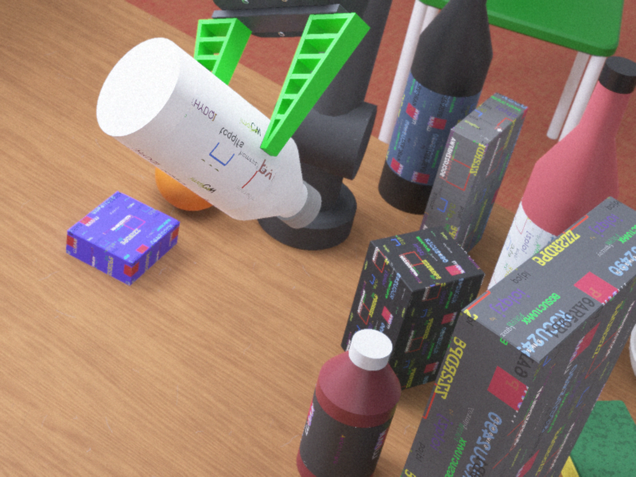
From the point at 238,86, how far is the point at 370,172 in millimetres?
207

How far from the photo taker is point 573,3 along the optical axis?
2403mm

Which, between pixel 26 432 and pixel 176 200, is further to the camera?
pixel 176 200

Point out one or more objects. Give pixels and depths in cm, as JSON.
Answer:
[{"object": "box", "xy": [413, 299], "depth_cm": 91.6}]

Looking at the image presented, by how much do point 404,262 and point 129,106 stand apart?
36.0cm

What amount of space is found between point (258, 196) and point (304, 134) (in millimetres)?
379

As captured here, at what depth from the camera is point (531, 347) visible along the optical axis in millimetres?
643

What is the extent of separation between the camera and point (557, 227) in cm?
96.0

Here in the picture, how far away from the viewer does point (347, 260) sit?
112.5cm

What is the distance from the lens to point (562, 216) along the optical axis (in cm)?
95.2

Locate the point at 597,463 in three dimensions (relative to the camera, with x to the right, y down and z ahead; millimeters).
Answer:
(232, 187, 936)

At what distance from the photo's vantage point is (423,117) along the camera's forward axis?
1136 mm

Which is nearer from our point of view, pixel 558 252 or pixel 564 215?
pixel 558 252

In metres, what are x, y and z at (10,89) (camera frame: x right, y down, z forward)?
(-0.340, -0.165, 1.245)

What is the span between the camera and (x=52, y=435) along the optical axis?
88.7 cm

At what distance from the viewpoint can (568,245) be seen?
72.8 cm

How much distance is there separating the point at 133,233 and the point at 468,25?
37.7 centimetres

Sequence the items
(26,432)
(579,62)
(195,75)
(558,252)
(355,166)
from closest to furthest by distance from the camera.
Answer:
(195,75) → (558,252) → (26,432) → (355,166) → (579,62)
